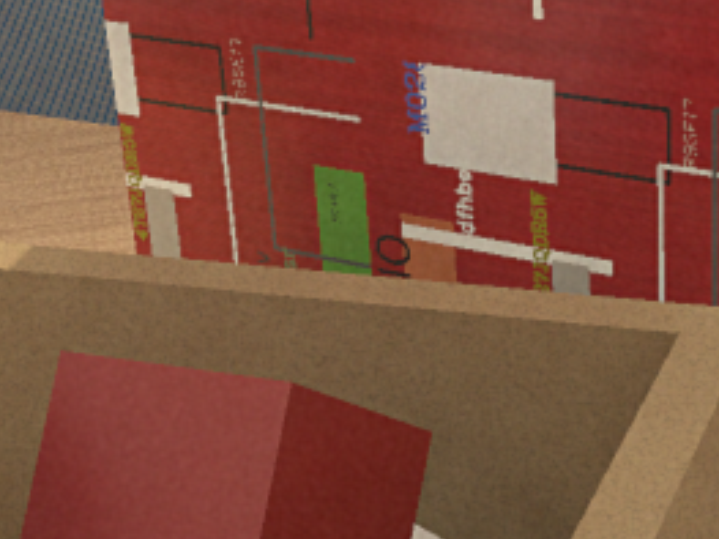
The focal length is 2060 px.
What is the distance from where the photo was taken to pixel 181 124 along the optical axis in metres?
0.526

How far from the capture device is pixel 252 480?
0.352m

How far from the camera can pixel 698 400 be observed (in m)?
0.397

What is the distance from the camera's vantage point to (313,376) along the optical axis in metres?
0.462

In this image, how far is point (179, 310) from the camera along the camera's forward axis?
0.468 m

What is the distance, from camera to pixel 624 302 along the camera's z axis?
1.443 feet

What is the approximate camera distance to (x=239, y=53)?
0.506 m
